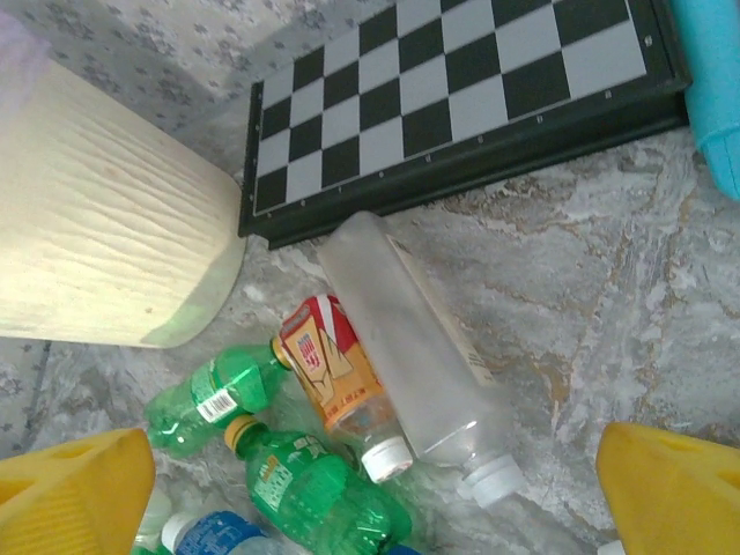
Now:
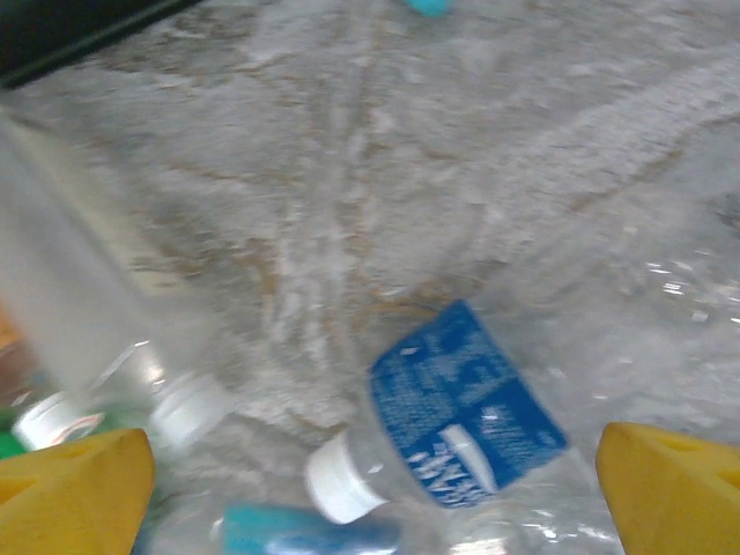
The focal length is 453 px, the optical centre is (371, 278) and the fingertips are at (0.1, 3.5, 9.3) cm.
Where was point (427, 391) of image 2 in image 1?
out of view
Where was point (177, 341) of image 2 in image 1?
[491, 423]
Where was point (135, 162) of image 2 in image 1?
[461, 279]
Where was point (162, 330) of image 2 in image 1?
[486, 412]
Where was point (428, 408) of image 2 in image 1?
out of view
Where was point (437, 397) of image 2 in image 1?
out of view
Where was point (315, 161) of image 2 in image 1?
[614, 301]
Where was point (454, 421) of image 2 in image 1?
out of view
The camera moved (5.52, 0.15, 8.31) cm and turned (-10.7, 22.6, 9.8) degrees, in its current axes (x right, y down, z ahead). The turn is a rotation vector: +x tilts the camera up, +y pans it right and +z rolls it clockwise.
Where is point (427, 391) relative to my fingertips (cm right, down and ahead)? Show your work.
Match in image 1: out of view, so can't triangulate
Depth: about 14.4 cm
Right of the camera = (x - centre x) * depth / focal length = (427 - 371) * 14.4 / 453 = 1.8 cm
Down from the camera = (y - centre y) * depth / focal length = (391 - 278) * 14.4 / 453 = 3.6 cm
Offset = (right, down, depth) - fingertips = (1.8, 3.6, 14.4) - (0.1, 3.5, 9.3) = (1.7, 0.1, 5.1) cm
Would closing now pinch that exact spot? no
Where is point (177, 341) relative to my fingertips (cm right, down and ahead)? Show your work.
Match in image 1: (491, 423)
Lens distortion: small
Corrected for the turn = (491, 423) rotated by (10.7, -22.6, -9.8) degrees = (323, 324)
Parallax in x = 323 - 177 = 146 px
Pixels from centre = 323 - 371 = -48 px
Depth = (focal length * move right - pixels from centre * move ahead) / parallax = (453 * 5.52 - (-48) * 8.31) / 146 = (2500.56 - (-398.88)) / 146 = 2899.44 / 146 = 19.9 cm
Right of the camera = (x - centre x) * depth / focal length = (177 - 371) * 19.9 / 453 = -8.5 cm
Down from the camera = (y - centre y) * depth / focal length = (341 - 278) * 19.9 / 453 = 2.8 cm
Offset = (right, down, depth) - fingertips = (-8.5, 2.8, 19.9) - (0.1, 3.5, 9.3) = (-8.6, -0.7, 10.6) cm
Would closing now pinch that exact spot? no
